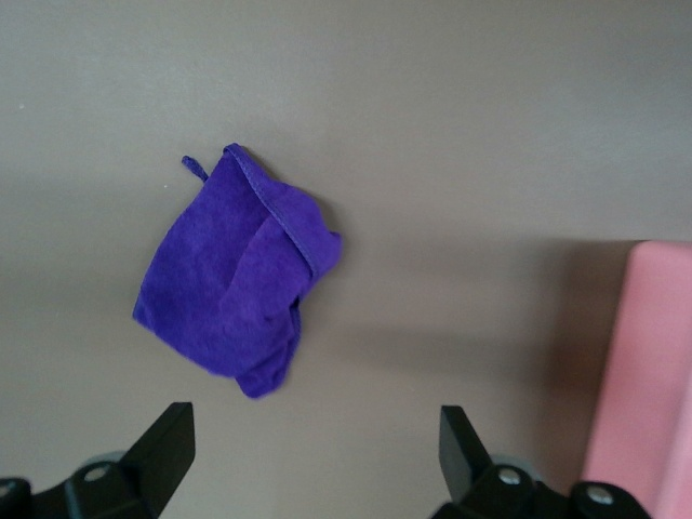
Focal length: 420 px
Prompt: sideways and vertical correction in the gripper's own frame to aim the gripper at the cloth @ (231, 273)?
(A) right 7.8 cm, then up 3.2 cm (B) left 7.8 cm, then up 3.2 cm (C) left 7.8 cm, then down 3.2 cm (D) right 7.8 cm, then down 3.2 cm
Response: B

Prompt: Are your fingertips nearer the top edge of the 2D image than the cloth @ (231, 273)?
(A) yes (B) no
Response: B

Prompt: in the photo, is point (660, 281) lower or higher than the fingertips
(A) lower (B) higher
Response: B

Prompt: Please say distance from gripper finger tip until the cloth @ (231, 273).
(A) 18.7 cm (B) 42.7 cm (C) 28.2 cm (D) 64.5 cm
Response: A

